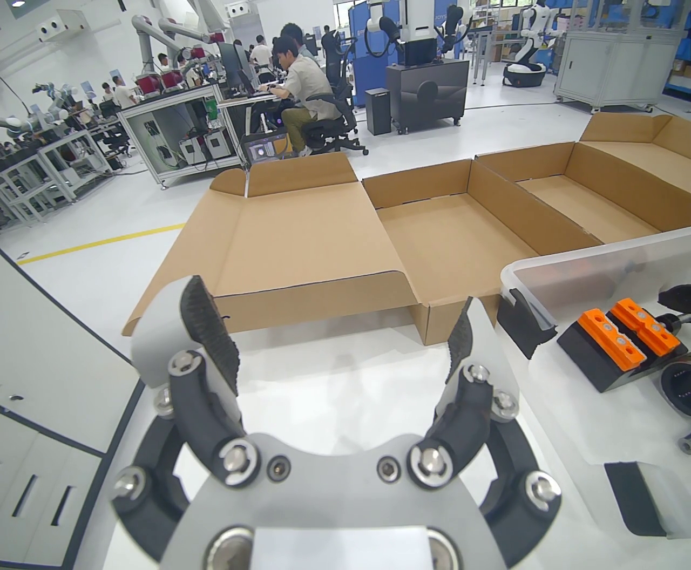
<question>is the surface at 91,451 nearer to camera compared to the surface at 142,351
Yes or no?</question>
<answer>no</answer>
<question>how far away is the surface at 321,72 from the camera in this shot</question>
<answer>around 235.8 centimeters</answer>
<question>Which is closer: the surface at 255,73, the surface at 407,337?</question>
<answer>the surface at 407,337</answer>
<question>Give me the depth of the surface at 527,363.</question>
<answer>around 25.0 centimeters</answer>
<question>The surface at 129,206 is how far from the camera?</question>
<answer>around 273.0 centimeters</answer>
